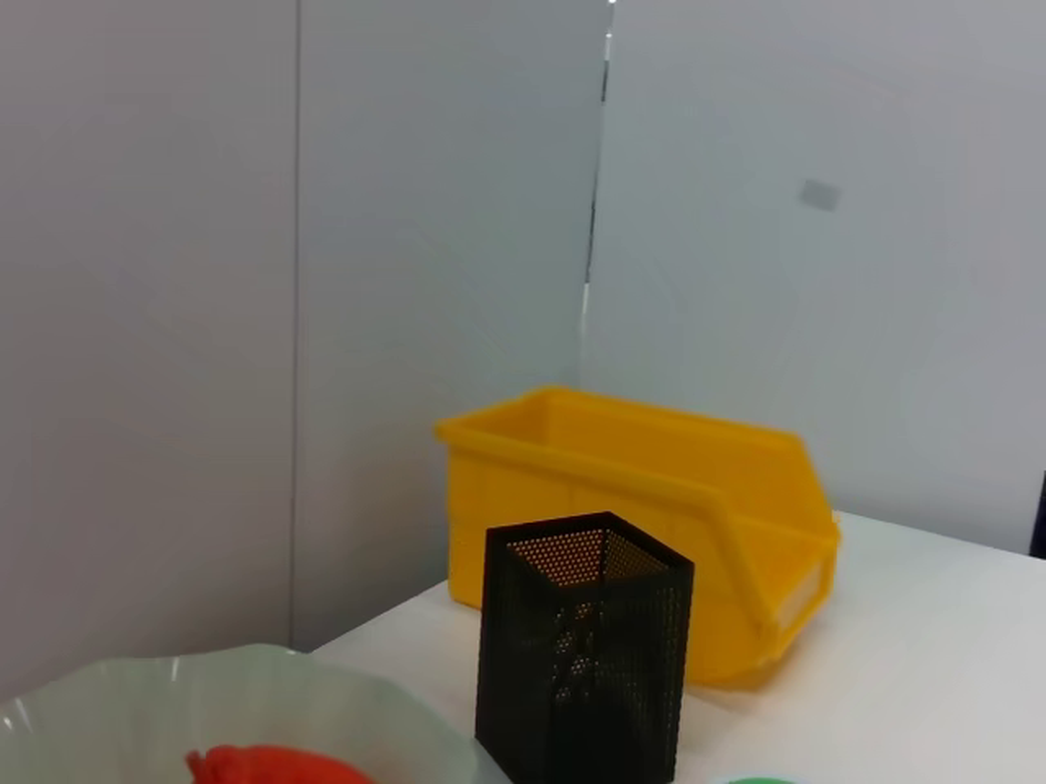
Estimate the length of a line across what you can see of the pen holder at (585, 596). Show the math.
Actual size ≈ 9.5 cm
Edges: (480, 643), (686, 655)
Apparent size = √((686 - 480)² + (655 - 643)²) = 206 px
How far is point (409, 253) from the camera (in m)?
0.654
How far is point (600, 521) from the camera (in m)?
0.496
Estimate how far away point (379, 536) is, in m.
0.684
